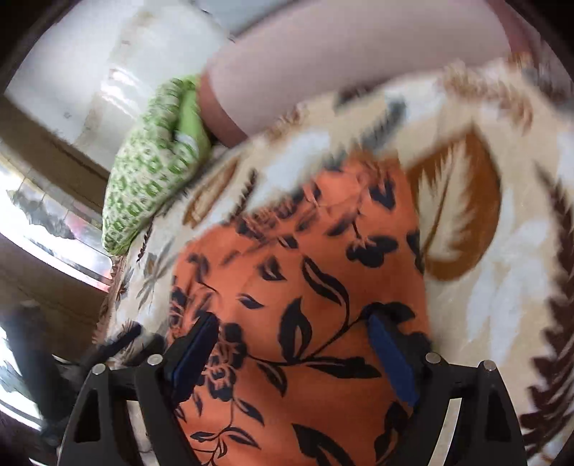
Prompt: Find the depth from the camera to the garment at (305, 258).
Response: It's about 13.7 cm away.

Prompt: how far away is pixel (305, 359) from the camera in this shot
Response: Somewhere near 10.9 cm.

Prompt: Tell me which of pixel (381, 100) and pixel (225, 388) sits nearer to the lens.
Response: Pixel (225, 388) is closest.

